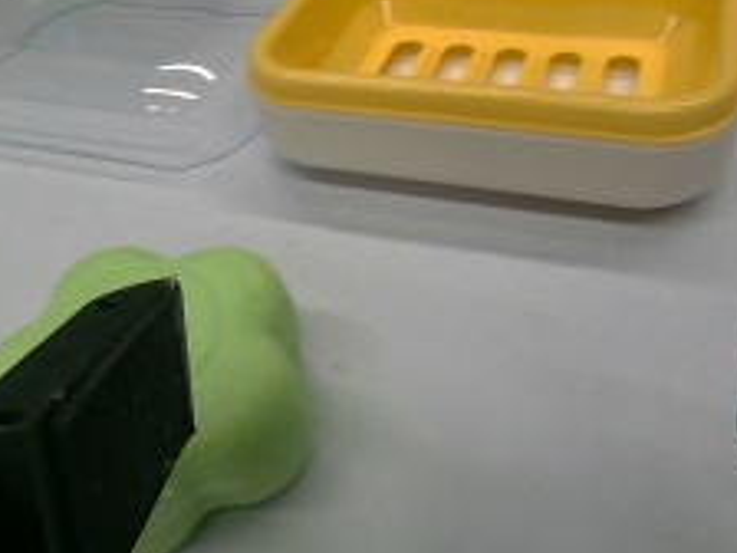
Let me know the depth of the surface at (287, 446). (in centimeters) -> 13.2 centimeters.
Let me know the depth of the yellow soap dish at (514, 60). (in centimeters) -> 23.1 centimeters.
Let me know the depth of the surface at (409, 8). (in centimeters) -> 24.4 centimeters.
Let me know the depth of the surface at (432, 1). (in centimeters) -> 24.2 centimeters.
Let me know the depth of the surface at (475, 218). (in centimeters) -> 19.3 centimeters.
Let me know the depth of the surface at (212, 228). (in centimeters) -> 20.6 centimeters.
